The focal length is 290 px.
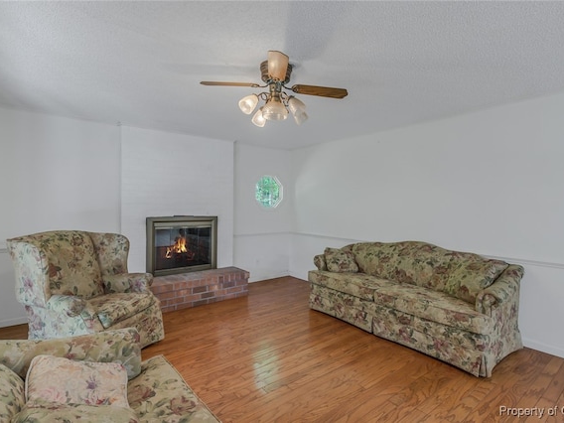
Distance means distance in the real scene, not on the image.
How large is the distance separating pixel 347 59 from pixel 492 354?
8.65 ft

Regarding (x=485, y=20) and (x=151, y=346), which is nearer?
(x=485, y=20)

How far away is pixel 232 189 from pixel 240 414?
3.51m

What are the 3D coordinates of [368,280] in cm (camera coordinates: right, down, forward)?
(105, 83, 345)

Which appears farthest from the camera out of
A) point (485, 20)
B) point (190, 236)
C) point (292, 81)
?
point (190, 236)

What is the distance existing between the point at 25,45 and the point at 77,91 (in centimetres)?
87

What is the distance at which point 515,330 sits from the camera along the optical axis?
2.73m

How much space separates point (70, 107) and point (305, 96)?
2.63 m

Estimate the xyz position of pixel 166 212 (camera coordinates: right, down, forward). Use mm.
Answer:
(-1717, 24, 4357)

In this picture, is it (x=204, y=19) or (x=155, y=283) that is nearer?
(x=204, y=19)

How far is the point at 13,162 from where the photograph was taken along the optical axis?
3.40 m

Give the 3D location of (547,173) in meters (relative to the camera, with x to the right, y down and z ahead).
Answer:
(2.55, -0.37, 2.72)

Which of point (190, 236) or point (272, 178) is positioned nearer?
point (190, 236)

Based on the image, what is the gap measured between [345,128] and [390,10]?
2491 mm

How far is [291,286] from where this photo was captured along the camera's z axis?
4970 mm

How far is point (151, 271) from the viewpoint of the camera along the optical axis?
164 inches

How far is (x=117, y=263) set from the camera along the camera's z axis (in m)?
3.23

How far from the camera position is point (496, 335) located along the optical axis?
7.95ft

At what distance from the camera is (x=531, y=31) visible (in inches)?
67.2

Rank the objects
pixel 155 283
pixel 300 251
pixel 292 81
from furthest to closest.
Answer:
pixel 300 251 > pixel 155 283 > pixel 292 81

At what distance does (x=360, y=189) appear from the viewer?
14.6ft

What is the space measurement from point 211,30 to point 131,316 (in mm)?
2457

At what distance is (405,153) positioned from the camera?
3873mm
